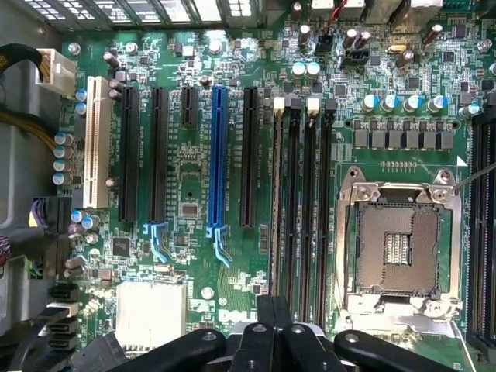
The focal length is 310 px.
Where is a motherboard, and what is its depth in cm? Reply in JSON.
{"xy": [288, 159], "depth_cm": 19.9}
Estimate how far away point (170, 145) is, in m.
0.21
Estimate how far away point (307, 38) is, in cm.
19.7
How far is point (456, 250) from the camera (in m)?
0.19
